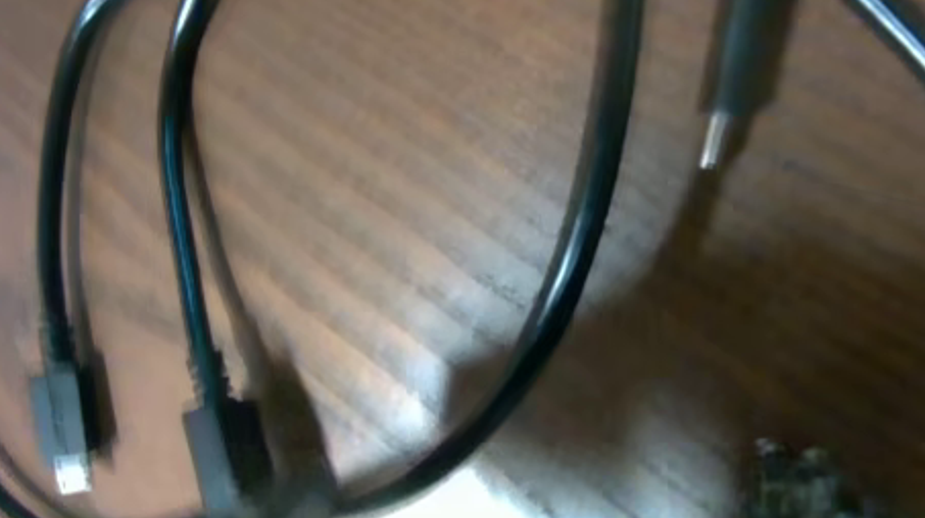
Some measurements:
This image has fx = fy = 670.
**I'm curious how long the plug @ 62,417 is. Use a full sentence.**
From one end to the other, the plug @ 62,417 is roughly 3.0 centimeters.

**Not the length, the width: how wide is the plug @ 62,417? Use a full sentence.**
To fit around the plug @ 62,417, the fingers should spread 1.3 centimeters.

